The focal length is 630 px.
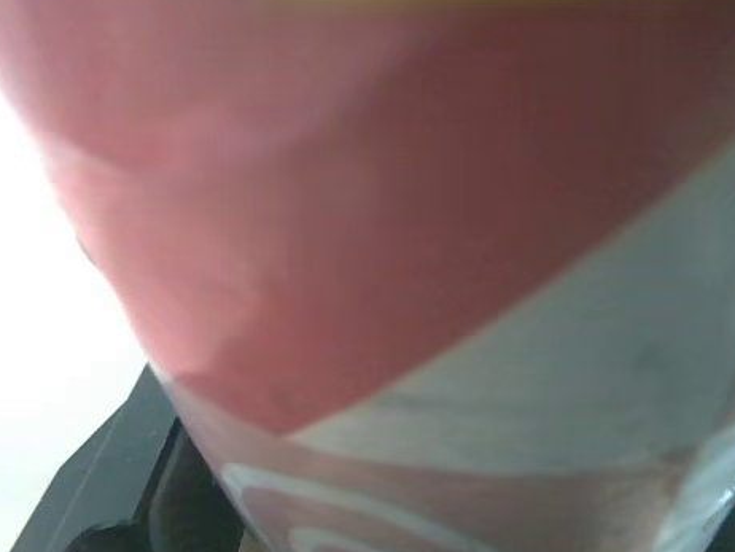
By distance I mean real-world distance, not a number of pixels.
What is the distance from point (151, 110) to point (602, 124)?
2.8 cm

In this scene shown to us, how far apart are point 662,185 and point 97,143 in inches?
1.49

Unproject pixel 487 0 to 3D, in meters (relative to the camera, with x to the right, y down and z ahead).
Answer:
(0.006, -0.015, 0.034)

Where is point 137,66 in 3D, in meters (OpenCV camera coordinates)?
(-0.014, -0.013, 0.040)

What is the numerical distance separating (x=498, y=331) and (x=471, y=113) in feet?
0.051

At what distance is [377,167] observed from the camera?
0.039m

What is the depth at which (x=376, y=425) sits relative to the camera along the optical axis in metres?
0.050

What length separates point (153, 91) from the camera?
4.0cm

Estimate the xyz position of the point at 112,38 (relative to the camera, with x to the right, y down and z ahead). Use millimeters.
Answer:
(-16, -14, 39)

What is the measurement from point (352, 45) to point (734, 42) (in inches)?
0.86

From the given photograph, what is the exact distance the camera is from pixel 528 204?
39 millimetres

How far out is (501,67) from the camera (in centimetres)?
3.5

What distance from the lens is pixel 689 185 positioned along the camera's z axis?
3.9 centimetres

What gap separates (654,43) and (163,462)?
54 mm

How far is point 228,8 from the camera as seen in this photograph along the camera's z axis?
3.6 centimetres

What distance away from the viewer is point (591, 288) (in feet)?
0.137

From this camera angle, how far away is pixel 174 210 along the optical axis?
45mm

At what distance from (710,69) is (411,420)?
0.032m
